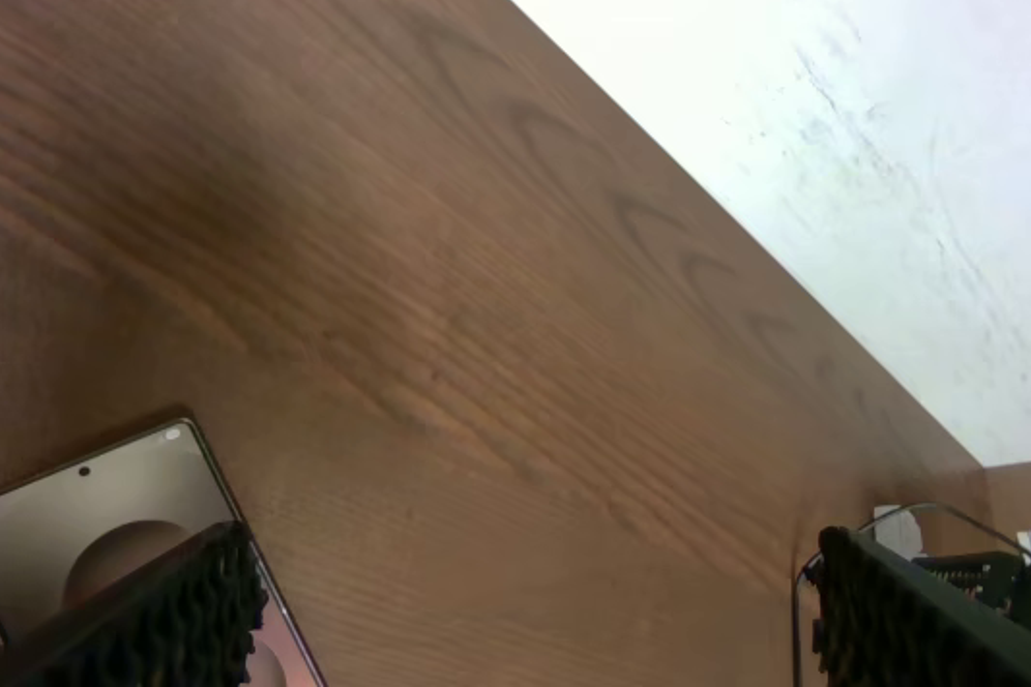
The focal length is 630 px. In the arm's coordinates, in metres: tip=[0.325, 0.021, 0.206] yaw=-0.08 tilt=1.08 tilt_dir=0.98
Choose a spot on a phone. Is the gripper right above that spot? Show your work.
Phone: at (49, 538)
Where the gripper would land: (171, 589)
Error right in the image ≈ -0.043 m
Error up in the image ≈ 0.015 m
Image right, in the arm's axes = (cos(yaw), sin(yaw)) = (cos(-0.08), sin(-0.08)) = (0.997, -0.080)
Image up, in the arm's axes = (-sin(yaw), cos(yaw)) = (0.080, 0.997)
Move = error right × image right + error up × image up = -0.043 × (0.997, -0.080) + 0.015 × (0.080, 0.997) = (-0.042, 0.018) m
New position = tip + move = (0.325, 0.021) + (-0.042, 0.018) = (0.283, 0.039) m
Length of the move = √((-0.042)² + 0.018²) = 0.046 m
Lined up (within 0.02 m)? 0.046 ≥ 0.02, so no
